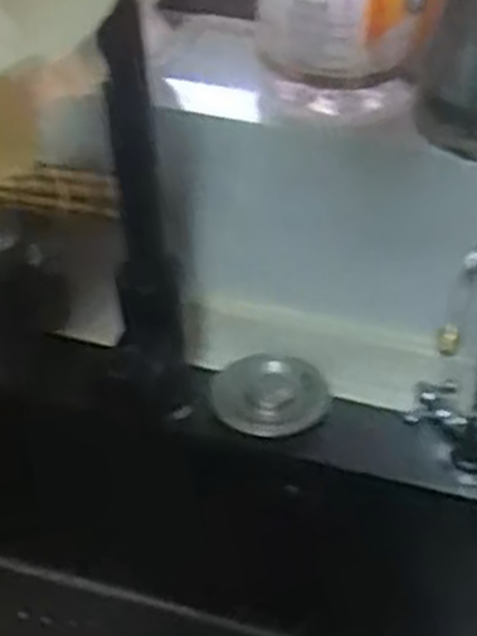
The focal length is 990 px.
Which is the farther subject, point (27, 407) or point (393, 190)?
point (27, 407)

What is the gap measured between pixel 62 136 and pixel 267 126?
0.136 metres

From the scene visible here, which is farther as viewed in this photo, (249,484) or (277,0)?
(249,484)

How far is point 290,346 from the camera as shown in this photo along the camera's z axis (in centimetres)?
73.8

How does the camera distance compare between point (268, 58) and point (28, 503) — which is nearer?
point (268, 58)

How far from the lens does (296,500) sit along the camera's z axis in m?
0.715

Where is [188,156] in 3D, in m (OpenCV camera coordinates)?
(-0.035, -0.114, 0.697)

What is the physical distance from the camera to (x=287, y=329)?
2.416 feet

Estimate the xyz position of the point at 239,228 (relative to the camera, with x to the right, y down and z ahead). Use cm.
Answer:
(0.1, -6.5, 71.7)

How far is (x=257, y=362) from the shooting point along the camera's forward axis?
0.741 meters

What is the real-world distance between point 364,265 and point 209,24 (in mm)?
219

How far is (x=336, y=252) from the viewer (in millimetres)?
700

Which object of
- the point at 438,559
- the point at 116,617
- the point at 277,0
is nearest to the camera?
the point at 277,0

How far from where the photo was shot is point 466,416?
2.140 feet

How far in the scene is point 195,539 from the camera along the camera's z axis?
0.774 meters

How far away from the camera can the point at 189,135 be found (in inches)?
26.88

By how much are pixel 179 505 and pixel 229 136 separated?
279mm

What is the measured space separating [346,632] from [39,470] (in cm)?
26.5

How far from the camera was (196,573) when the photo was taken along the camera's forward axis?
31.10 inches

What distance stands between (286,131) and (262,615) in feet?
1.219

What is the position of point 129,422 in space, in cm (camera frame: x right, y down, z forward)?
(-7.7, 7.3, 72.3)

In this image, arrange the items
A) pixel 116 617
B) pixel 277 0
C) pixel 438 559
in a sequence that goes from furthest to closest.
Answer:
1. pixel 116 617
2. pixel 438 559
3. pixel 277 0

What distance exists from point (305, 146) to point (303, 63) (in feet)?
0.200
